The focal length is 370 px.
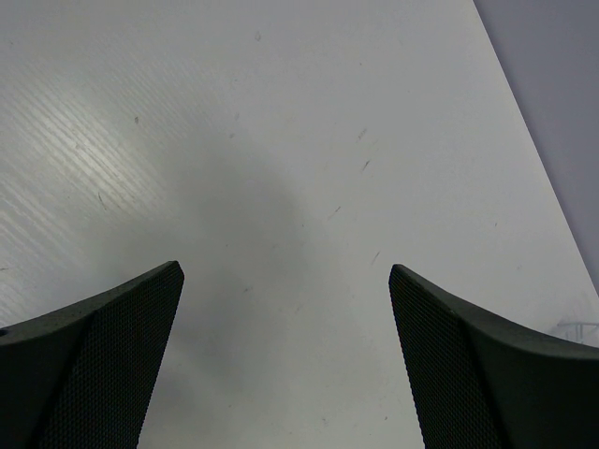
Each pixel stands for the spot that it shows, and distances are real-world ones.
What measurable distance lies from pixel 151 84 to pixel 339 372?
0.273m

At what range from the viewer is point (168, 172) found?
0.810ft

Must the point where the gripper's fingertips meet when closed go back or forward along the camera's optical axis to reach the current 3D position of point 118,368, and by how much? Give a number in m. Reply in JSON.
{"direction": "back", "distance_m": 0.049}

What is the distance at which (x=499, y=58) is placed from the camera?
1.516 feet

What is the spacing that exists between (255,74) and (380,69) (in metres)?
0.134

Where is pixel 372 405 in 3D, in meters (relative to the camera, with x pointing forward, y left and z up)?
(0.342, -0.069, -0.168)

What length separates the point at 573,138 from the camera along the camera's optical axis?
0.480m

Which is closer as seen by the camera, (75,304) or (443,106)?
(75,304)

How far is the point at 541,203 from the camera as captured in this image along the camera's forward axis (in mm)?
508

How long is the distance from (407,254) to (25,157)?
31.5cm

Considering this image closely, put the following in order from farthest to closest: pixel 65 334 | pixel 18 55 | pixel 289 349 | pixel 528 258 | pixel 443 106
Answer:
pixel 528 258 → pixel 443 106 → pixel 289 349 → pixel 18 55 → pixel 65 334

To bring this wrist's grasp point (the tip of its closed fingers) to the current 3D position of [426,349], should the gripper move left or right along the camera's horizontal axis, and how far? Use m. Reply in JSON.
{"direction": "right", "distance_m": 0.044}

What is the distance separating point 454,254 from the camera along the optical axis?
0.404 m

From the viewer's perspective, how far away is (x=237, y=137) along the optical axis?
273mm

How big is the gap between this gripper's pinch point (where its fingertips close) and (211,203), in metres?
0.131

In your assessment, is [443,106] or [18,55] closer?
[18,55]

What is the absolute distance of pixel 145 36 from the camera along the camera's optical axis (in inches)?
9.43

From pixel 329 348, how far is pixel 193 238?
0.153m

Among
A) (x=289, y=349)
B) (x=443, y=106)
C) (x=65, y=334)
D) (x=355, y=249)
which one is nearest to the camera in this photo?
(x=65, y=334)

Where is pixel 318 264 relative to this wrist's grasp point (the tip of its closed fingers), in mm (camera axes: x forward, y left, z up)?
(161, -23, -14)

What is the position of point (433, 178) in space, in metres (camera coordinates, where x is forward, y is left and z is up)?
(0.387, -0.144, 0.052)

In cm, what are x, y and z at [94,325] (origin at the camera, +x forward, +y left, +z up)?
(8.9, 5.0, -2.4)

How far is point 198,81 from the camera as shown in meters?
0.258

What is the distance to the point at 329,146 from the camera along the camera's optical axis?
12.48 inches

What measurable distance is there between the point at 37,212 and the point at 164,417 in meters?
0.152

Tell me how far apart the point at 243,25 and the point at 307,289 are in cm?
21.2

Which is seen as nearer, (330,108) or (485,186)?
(330,108)
